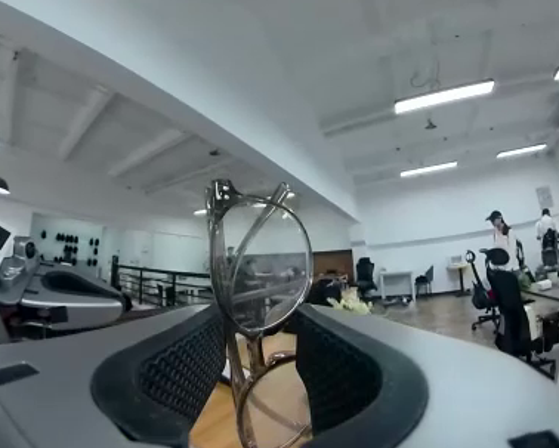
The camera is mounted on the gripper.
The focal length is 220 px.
In the depth comparison of pixel (323, 158) and pixel (157, 179), the closer one is pixel (323, 158).
The z-distance from the camera to pixel (173, 178) is five hundred fifty-four centimetres.
The range from the camera to pixel (435, 284) is four hundred ninety-three centimetres.
The real-world distance between pixel (157, 179) and pixel (435, 284) is approximately seven hundred seventy-four centimetres.
Looking through the camera, pixel (292, 64) is about two hundred forty-three centimetres away.
The straight-line distance between pixel (323, 158) and pixel (173, 178) is four hundred ten centimetres.
